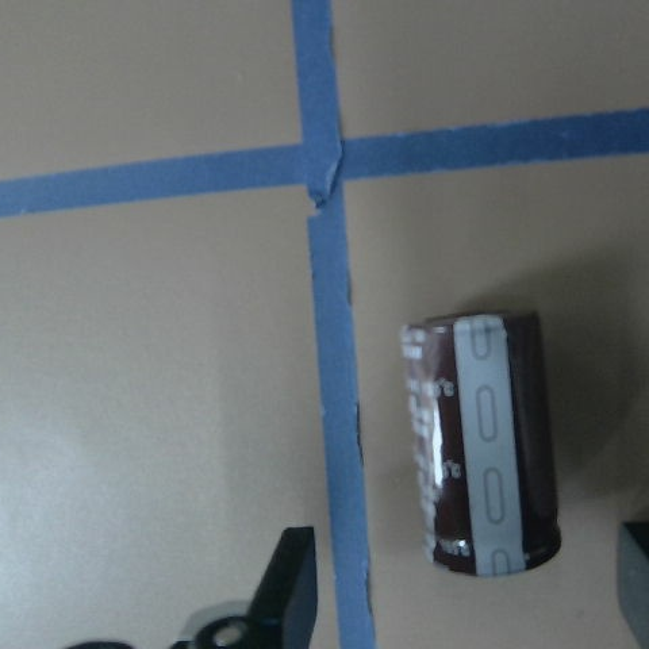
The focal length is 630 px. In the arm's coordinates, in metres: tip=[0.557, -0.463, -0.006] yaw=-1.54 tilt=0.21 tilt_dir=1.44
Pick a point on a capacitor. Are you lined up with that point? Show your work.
Capacitor: at (475, 377)
Where the gripper would land: (463, 551)
Offset right in the picture ≈ 0.008 m
Offset up in the picture ≈ 0.051 m
Picture right, in the arm's axes = (cos(yaw), sin(yaw)) = (cos(-1.54), sin(-1.54)) = (0.031, -1.000)
Picture up, in the arm's axes = (-sin(yaw), cos(yaw)) = (1.000, 0.031)
Move = offset right · picture right + offset up · picture up = 0.008 · (0.031, -1.000) + 0.051 · (1.000, 0.031) = (0.051, -0.006) m
Goal = tip + move = (0.557, -0.463) + (0.051, -0.006) = (0.608, -0.469) m
Distance to move = √(0.051² + (-0.006)²) = 0.051 m
Lined up (within 0.02 m)? 0.051 ≥ 0.02, so no
